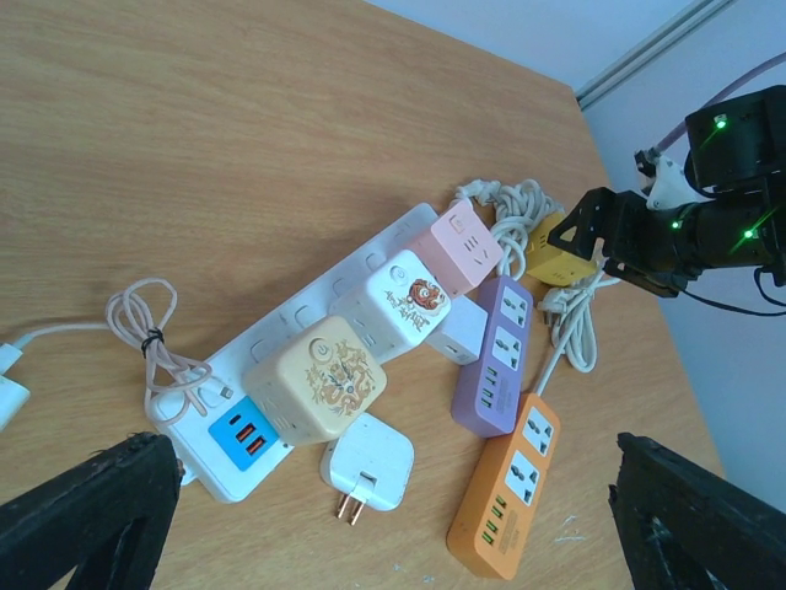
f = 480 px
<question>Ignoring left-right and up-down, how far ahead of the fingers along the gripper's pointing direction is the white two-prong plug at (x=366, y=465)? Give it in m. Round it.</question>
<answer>About 0.18 m</answer>
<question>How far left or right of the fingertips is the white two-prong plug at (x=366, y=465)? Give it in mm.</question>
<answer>Left: 20 mm</answer>
